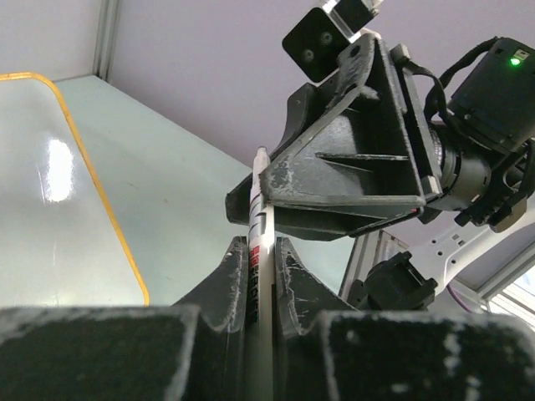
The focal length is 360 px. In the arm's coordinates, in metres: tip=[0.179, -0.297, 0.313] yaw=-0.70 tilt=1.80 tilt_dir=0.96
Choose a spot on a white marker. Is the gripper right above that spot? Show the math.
White marker: pixel (257, 210)
Spot straight below the gripper: (266, 247)
Error right in the image ≈ -0.011 m
Error up in the image ≈ -0.001 m
Image right, in the arm's axes = (cos(yaw), sin(yaw)) = (cos(-0.70), sin(-0.70)) = (0.765, -0.644)
Image up, in the arm's axes = (-sin(yaw), cos(yaw)) = (0.644, 0.765)
Move = error right × image right + error up × image up = -0.011 × (0.765, -0.644) + (-0.001) × (0.644, 0.765) = (-0.009, 0.006) m
Target = tip + move = (0.179, -0.297) + (-0.009, 0.006) = (0.170, -0.291) m
Length of the move = √((-0.009)² + 0.006²) = 0.011 m
Lined up (within 0.02 m)? 0.011 < 0.02, so yes
